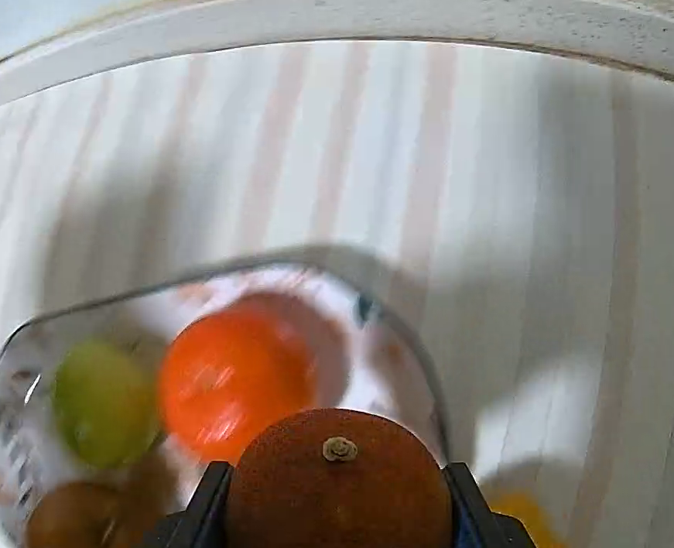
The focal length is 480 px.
1. Which is nearer to the camera, would you say: pixel (x=310, y=229) or pixel (x=258, y=546)? Format: JSON
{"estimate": "pixel (x=258, y=546)"}
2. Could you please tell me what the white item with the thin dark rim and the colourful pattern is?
It looks like a patterned dish or shallow bowl.
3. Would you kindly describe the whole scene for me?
A dark, brownish-orange fruit is in the foreground, with a patterned white dish behind it holding a bright orange fruit, a green one and something brown. The dish rests on a pale surface with pinkish and greyish stripes, and part of something yellow shows near the bottom edge. Parts of the picture are blurred, and shadows fall across the surface.
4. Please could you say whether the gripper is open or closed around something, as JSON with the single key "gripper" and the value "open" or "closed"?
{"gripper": "closed"}
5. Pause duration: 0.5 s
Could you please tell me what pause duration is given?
0.5 s
6. Tell me the distance between the camera and pixel (x=348, y=500). In meters, please. Format: JSON
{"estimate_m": 0.082}
7. What depth does the camera see the dark orange fruit at pixel (x=338, y=526) at? In meters, please. Format: JSON
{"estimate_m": 0.078}
8. Which one's nearer, pixel (x=395, y=49) or pixel (x=22, y=150)? Format: JSON
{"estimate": "pixel (x=395, y=49)"}
